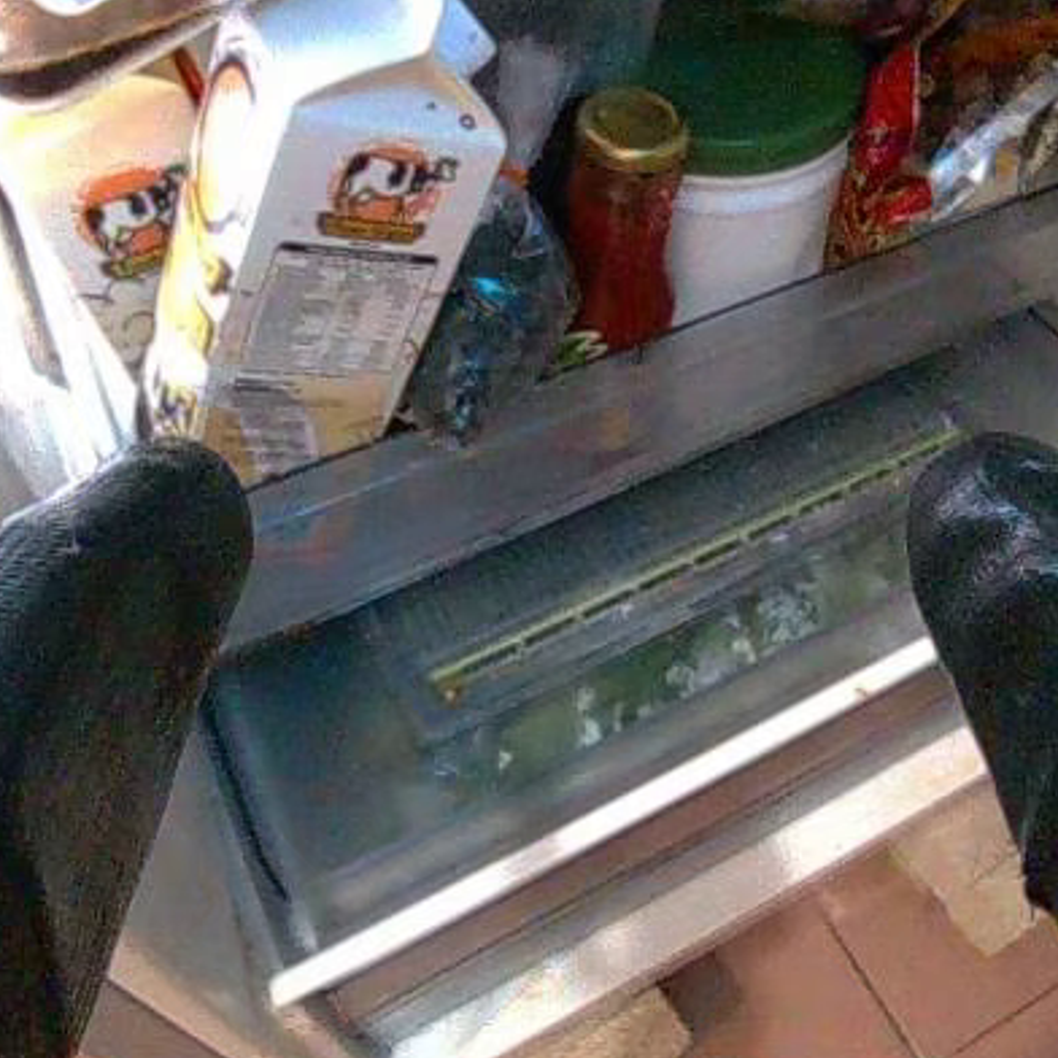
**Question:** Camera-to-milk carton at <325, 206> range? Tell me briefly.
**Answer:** Somewhere near 30.7 centimeters.

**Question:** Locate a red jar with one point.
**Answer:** <622, 206>

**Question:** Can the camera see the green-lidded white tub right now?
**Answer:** Yes

